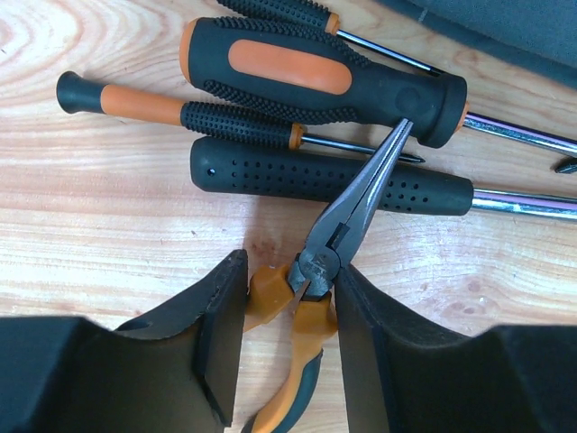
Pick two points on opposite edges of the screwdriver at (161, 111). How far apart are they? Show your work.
Physical size ≈ 11.2 cm
Endpoints: (56, 89), (340, 149)
Size in pixels = √((340 − 56)² + (149 − 89)²) = 290 px
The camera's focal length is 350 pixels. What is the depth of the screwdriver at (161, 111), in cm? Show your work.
Distance from the camera = focal length × physical size / size in pixels = 350 × 11.2 / 290 = 13.5 cm
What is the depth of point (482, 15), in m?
0.103
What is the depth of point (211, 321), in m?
0.078
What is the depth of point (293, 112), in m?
0.117
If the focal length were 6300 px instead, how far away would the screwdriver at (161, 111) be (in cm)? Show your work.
Distance from the camera = focal length × physical size / size in pixels = 6300 × 11.2 / 290 = 243.3 cm
